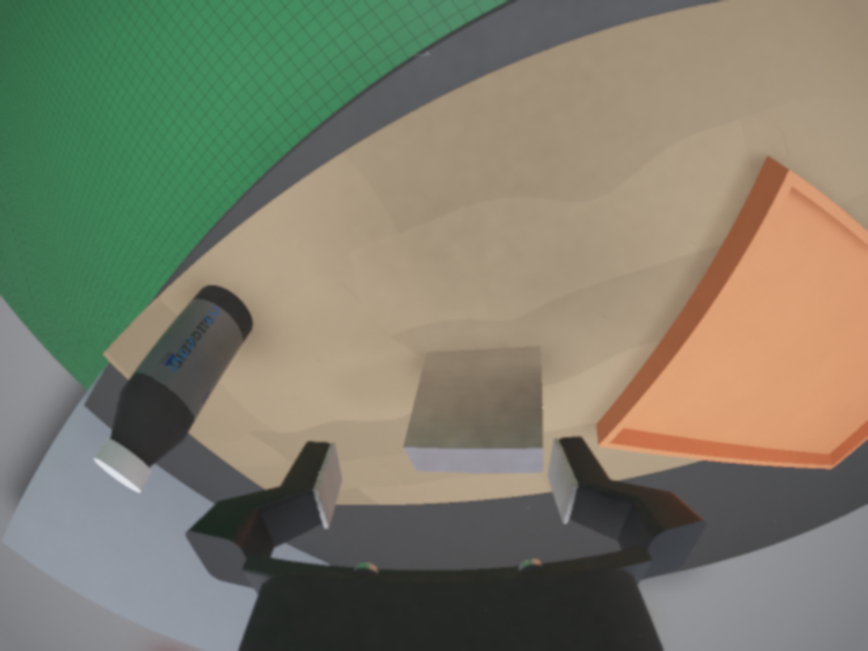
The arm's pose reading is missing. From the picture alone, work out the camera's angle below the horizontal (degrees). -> 47 degrees
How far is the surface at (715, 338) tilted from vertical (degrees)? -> 90 degrees
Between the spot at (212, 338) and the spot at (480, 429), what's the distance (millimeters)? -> 155 millimetres
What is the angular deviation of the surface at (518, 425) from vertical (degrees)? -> 0 degrees
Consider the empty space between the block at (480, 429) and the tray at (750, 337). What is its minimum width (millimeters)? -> 56 millimetres
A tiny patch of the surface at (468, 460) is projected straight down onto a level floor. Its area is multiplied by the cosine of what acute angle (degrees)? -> 0 degrees
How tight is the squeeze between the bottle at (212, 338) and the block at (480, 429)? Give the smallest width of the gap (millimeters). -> 115 millimetres
